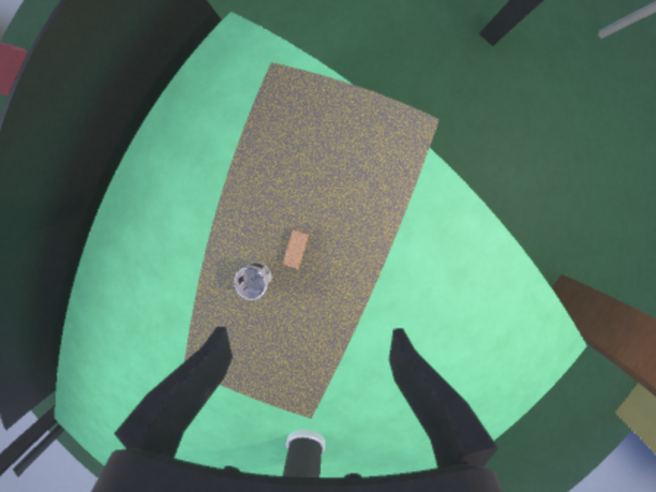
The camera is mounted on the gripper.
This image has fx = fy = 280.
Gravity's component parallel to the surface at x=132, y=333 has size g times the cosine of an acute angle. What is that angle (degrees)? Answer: 90
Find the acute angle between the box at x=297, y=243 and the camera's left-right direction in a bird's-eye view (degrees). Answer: 72
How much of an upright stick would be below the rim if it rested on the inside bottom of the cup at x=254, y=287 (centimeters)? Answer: 3.9
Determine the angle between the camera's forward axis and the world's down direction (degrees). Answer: 10
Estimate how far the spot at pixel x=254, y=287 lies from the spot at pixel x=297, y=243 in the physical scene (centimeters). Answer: 11.4
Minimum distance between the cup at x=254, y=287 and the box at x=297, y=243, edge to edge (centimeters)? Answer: 2.9
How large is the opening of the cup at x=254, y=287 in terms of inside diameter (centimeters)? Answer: 5.1
